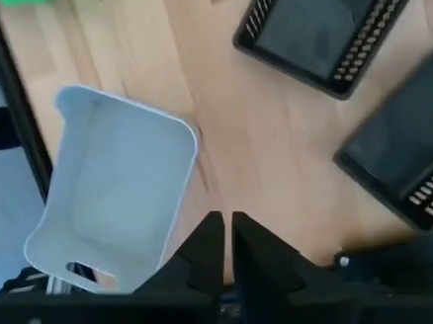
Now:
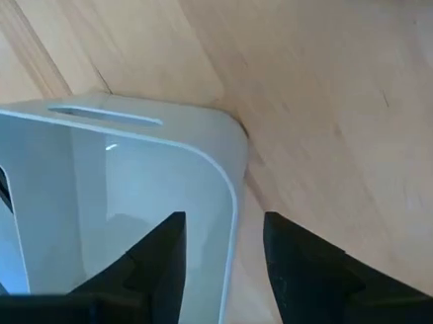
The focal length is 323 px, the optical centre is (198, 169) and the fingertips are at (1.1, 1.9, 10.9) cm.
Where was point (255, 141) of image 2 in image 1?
[205, 139]
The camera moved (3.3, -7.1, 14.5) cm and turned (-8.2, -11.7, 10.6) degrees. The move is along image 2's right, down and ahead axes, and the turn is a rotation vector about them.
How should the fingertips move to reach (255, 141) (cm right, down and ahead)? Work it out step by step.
Same point in image 1: (205, 139)
Lens distortion: small
Corrected for the turn = (205, 139) rotated by (8.2, 11.7, -10.6) degrees = (263, 83)
Parallax in y = 83 - 141 = -58 px
Pixels from centre = 83 - 169 = -86 px
Depth = (focal length * move down - pixels from centre * move ahead) / parallax = (323 * (-7.1) - (-86) * 14.5) / (-58) = (-2293.3 - (-1247)) / (-58) = -1046.3 / (-58) = 18.0 cm
Right of the camera = (x - centre x) * depth / focal length = (255 - 198) * 18.0 / 323 = 3.2 cm
Down from the camera = (y - centre y) * depth / focal length = (141 - 169) * 18.0 / 323 = -1.6 cm
Offset = (right, down, depth) - fingertips = (3.2, -1.6, 18.0) - (1.1, 1.9, 10.9) = (2.1, -3.5, 7.1) cm
Would closing now pinch that exact spot? no
